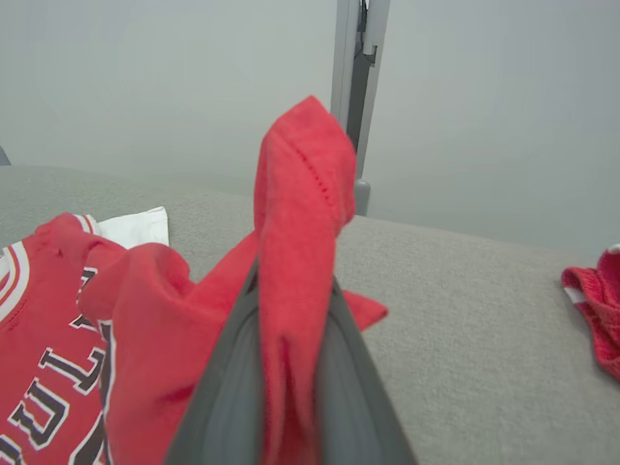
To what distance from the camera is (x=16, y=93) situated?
0.760 m

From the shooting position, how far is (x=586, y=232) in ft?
2.098

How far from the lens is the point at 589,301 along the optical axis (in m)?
0.251

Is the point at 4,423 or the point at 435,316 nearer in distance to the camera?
the point at 4,423

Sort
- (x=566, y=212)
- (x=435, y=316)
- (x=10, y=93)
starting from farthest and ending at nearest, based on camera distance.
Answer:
(x=10, y=93)
(x=566, y=212)
(x=435, y=316)

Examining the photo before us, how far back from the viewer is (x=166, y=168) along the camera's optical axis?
79.0cm

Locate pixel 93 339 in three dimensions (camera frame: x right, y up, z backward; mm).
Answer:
(-154, -76, -215)

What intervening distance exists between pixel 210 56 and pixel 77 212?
1.355 feet

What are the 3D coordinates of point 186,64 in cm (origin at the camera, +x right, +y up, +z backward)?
(-25.3, 34.3, -62.5)

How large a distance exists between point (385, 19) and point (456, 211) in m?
0.399

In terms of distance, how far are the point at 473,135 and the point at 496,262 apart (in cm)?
35.3

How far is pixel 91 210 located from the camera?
1.185 ft

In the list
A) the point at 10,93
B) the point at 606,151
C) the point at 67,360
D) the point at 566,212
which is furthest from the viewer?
the point at 10,93

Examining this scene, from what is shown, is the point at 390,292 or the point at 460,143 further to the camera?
the point at 460,143

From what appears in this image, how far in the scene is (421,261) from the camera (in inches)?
12.50

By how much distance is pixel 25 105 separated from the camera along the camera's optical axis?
77.7 cm

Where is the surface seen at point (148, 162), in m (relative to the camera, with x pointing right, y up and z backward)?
(-0.421, 0.182, -0.795)

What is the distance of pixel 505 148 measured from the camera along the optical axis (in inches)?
23.19

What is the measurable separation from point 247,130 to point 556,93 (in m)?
0.562

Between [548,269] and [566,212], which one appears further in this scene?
[566,212]

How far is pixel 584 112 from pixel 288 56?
1.677 feet

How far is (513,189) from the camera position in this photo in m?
0.630

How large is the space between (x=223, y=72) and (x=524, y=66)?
53.1cm
